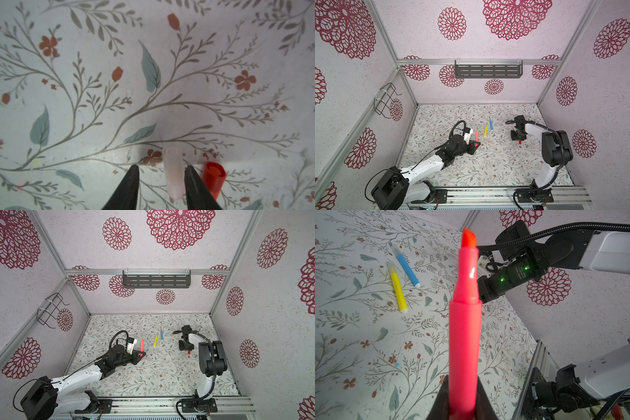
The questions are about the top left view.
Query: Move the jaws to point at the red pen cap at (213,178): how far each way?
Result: 0.040 metres right and 0.001 metres down
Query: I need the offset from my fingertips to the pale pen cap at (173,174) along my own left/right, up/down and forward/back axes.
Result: 0.011 metres right, 0.005 metres down and 0.002 metres forward
